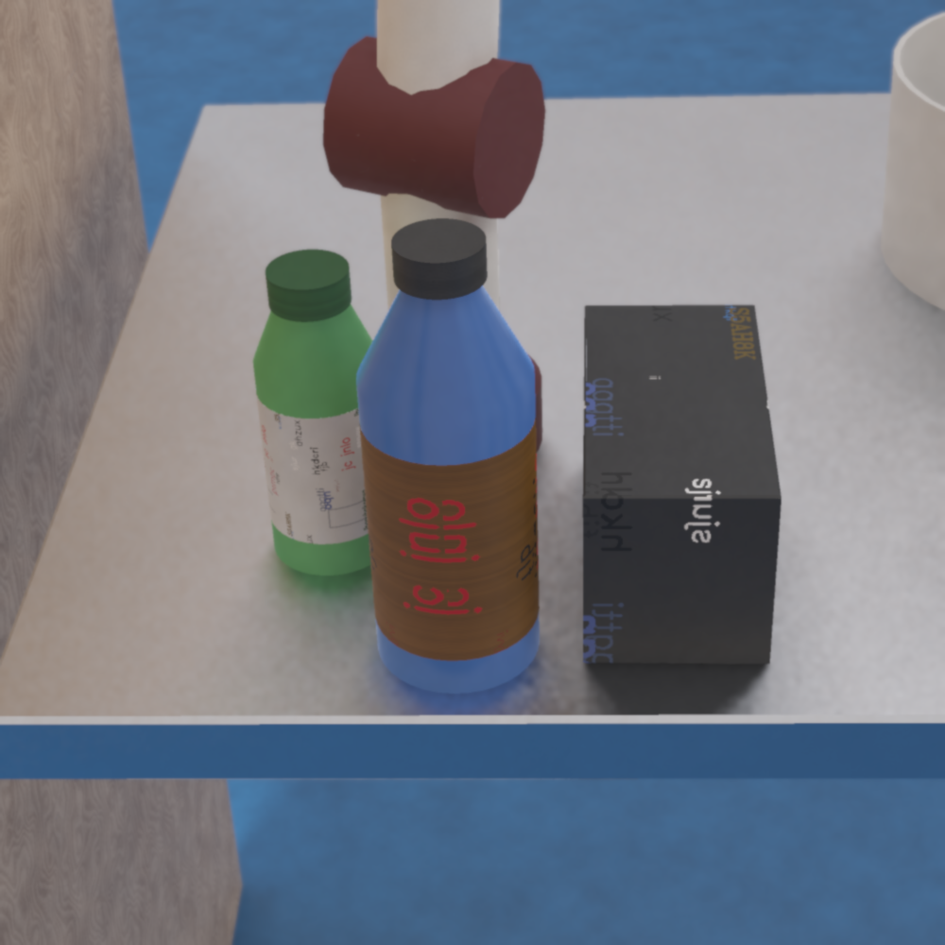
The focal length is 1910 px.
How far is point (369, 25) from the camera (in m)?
2.929
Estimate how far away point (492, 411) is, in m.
0.607
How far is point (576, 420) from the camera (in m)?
0.809
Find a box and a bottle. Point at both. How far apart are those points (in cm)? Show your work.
Box: at (678, 487), depth ≈ 64.0 cm
Bottle: at (313, 414), depth ≈ 68.5 cm
Gap across the image ≈ 12.9 cm
Depth gap = 68.5 - 64.0 = 4.5 cm
Total distance = √(gap across the image² + depth gap²) = √(12.9² + 4.5²) = 13.7 cm
